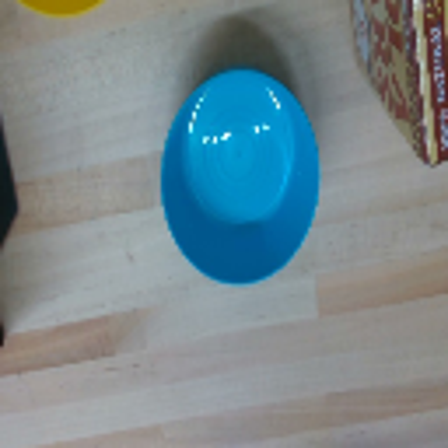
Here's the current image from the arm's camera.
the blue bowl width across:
12 centimeters.
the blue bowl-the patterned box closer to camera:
The patterned box.
